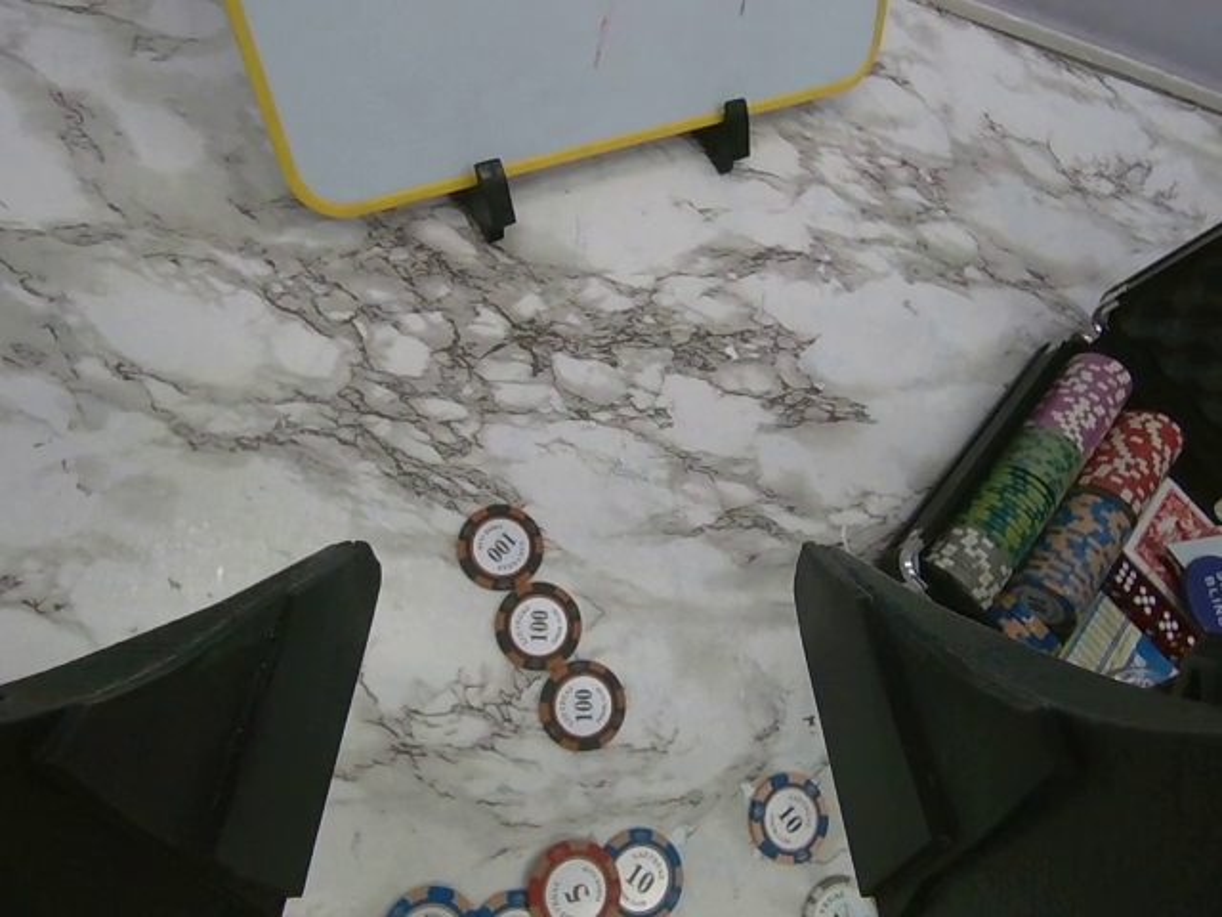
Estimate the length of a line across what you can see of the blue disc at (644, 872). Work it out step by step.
Physical size ≈ 2.8 cm
Edge pixels: (620, 878), (681, 865)
Size in the image = √((681 − 620)² + (878 − 865)²) = 62 px
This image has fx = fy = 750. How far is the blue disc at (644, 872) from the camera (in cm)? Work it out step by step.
Distance from the camera = focal length × physical size / size in the image = 750 × 2.8 / 62 = 33.9 cm
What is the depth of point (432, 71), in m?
0.329
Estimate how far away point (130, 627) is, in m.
0.299
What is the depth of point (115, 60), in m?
0.358
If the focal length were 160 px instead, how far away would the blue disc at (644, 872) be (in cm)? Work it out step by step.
Distance from the camera = focal length × physical size / size in the image = 160 × 2.8 / 62 = 7.2 cm
